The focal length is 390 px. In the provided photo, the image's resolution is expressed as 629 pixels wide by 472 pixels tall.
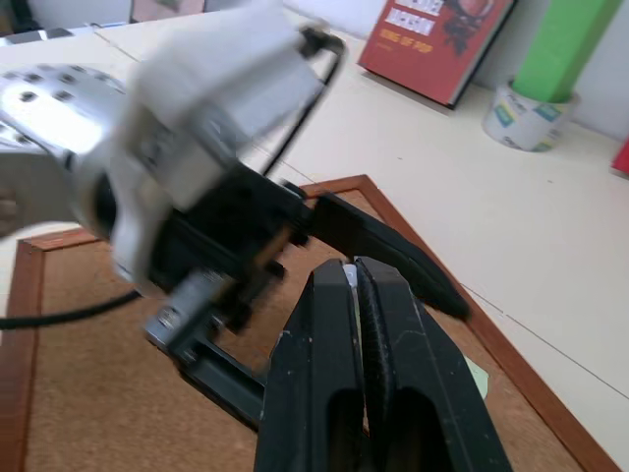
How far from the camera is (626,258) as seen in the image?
33.2cm

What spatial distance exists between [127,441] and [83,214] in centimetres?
11.7

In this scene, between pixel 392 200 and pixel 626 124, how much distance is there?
0.38 metres

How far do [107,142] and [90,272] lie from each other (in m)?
0.15

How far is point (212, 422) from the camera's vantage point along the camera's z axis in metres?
0.20

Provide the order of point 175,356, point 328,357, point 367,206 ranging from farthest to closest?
point 367,206
point 175,356
point 328,357

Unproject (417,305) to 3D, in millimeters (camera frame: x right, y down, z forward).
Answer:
(21, 13, 74)

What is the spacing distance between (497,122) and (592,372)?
1.054 ft

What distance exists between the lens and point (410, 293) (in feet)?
0.25

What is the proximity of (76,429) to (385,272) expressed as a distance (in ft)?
0.62

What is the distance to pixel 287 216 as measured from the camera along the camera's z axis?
0.460 feet

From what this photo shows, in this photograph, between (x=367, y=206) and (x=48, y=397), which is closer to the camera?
(x=48, y=397)

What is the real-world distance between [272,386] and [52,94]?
0.479 feet

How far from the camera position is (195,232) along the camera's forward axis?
0.12 metres

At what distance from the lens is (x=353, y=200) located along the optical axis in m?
0.34

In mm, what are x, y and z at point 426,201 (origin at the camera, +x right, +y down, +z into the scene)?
(110, -33, 365)

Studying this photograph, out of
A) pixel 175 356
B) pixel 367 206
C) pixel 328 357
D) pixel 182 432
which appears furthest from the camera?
pixel 367 206

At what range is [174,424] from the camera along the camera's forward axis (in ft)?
0.64

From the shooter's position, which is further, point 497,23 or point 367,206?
point 497,23

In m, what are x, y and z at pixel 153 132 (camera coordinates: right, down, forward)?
(-0.036, -0.024, 0.089)

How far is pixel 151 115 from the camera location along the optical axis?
8.6 centimetres

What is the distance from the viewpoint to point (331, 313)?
71 mm

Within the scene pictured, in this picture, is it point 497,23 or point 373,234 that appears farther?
point 497,23
